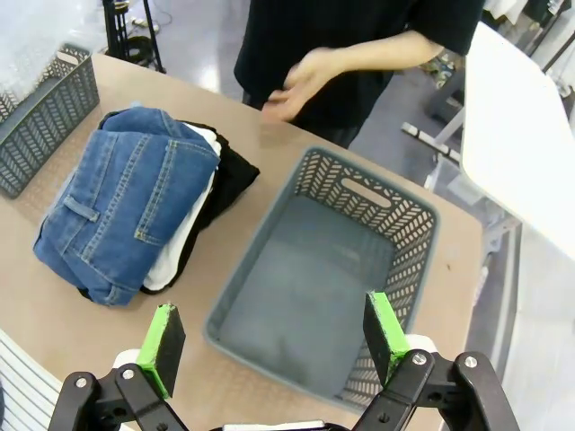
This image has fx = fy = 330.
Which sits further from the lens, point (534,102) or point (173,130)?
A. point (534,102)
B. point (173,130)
A
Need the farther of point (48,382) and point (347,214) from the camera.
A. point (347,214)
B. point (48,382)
A
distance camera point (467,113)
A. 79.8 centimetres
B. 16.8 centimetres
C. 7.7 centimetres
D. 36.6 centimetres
A
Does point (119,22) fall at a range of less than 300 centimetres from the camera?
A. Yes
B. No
A
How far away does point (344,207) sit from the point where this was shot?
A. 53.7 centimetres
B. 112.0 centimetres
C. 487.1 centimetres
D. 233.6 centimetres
A
